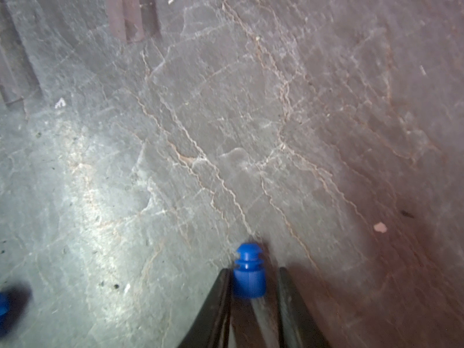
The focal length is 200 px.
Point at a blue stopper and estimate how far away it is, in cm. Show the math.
Pixel: (249, 284)
Endpoints: (233, 271), (264, 271)
Span in the image = 264 - 233 = 31 px
Physical span ≈ 1.5 cm
Distance = focal length * physical span / span in the image = 200 * 1.5 / 31 = 9.7 cm
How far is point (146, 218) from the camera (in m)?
0.10
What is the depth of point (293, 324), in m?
0.07
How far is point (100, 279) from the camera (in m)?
0.10
